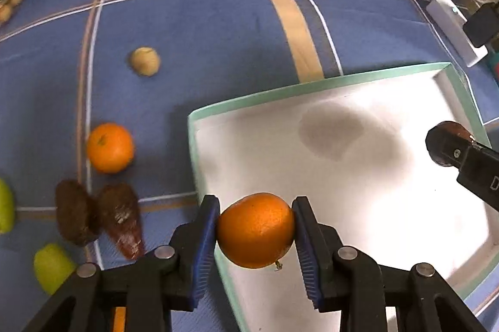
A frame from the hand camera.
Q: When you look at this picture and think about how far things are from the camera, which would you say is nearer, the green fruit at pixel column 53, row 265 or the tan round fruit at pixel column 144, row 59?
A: green fruit
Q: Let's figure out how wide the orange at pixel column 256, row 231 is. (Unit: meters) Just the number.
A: 0.032
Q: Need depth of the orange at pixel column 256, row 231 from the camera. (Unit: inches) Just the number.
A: 3.7
